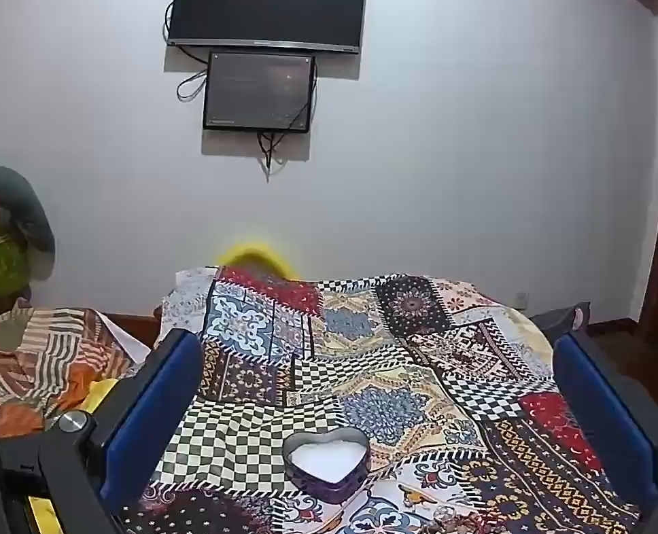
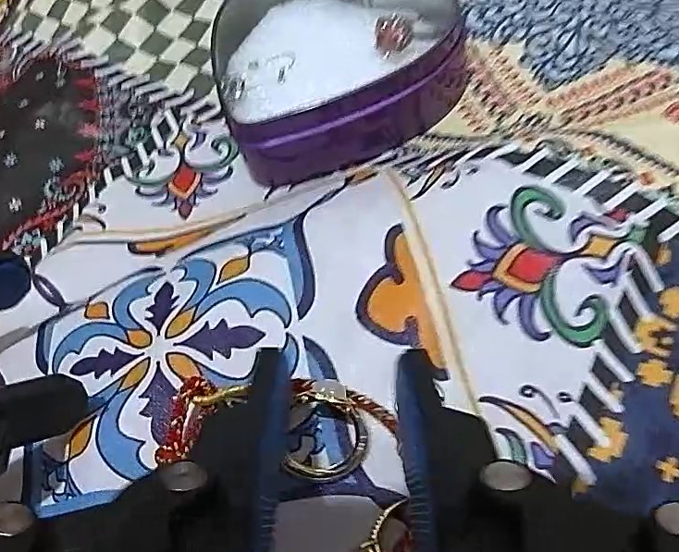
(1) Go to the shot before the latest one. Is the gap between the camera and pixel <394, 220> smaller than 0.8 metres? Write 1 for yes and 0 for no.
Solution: 0
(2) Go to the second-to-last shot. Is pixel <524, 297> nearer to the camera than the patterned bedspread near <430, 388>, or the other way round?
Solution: the patterned bedspread near <430, 388>
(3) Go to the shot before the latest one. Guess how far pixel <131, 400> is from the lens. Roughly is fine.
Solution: Roughly 0.1 metres.
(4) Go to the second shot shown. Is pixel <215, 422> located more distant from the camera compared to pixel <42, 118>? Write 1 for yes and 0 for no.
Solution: 0
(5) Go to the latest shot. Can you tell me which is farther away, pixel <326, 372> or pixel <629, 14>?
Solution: pixel <629, 14>
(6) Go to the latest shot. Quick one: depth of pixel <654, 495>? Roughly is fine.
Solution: The camera is 0.1 metres from pixel <654, 495>.
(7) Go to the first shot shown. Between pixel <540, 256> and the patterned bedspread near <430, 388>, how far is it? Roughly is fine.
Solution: My estimate is 1.5 metres.
